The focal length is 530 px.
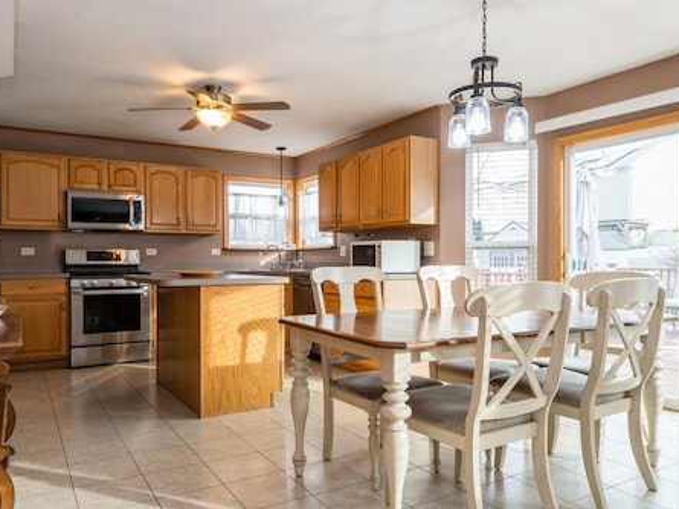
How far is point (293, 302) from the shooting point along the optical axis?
226 inches

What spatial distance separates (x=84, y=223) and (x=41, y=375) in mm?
1563

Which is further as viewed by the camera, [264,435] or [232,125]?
[232,125]

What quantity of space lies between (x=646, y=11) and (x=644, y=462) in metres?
2.44

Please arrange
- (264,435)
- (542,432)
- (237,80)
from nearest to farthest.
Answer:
(542,432)
(264,435)
(237,80)

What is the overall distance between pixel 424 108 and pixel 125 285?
336cm

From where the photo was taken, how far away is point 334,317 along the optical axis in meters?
2.67

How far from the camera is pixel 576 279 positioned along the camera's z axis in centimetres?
333

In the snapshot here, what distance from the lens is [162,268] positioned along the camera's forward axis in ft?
20.1

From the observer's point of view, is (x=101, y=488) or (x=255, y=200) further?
(x=255, y=200)

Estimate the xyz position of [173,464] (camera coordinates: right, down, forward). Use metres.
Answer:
(-0.86, 1.08, 2.63)

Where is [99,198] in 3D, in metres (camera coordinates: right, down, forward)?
(-2.47, -0.57, 5.36)

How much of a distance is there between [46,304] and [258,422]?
2.82m

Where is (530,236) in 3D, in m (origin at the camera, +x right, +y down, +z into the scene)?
(1.63, -0.14, 4.62)

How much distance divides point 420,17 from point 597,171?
2.10 m

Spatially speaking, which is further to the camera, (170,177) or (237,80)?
(170,177)

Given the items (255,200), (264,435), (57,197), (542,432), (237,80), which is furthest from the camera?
(255,200)

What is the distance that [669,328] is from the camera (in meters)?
3.88

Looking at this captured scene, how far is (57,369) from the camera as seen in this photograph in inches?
192

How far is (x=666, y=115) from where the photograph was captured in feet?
12.5

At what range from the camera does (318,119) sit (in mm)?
5221

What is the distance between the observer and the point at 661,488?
2400 mm

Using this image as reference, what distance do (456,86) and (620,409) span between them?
9.34 ft
